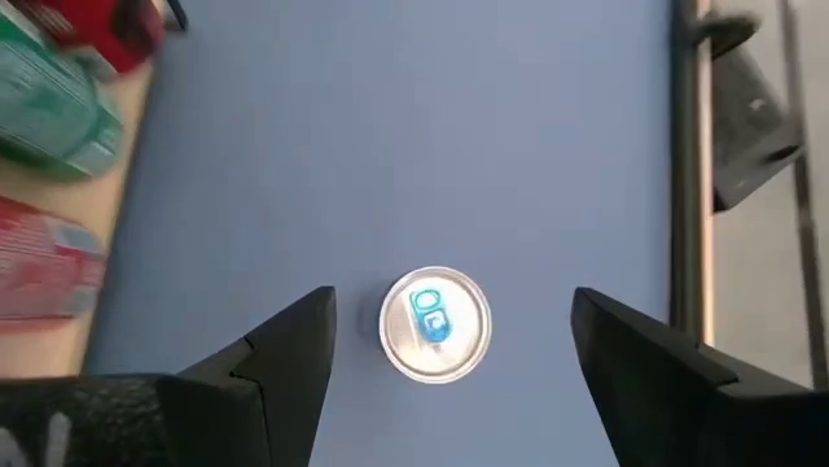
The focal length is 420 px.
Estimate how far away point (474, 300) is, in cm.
19.3
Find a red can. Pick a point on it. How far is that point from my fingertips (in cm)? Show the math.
Where the fingertips would meet: pixel (460, 305), depth ≈ 10.9 cm
Red can: pixel (53, 258), depth ≈ 19.2 cm
Forward = object depth - fingertip depth = 19.2 - 10.9 = 8.3 cm
Right of the fingertips ≈ -18.1 cm
Down from the fingertips ≈ -0.7 cm
Total distance = √(forward² + right² + down²) = √(8.3² + (-18.1)² + (-0.7)²) = 19.9 cm
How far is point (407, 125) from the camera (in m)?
0.343
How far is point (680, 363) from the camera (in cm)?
6.7
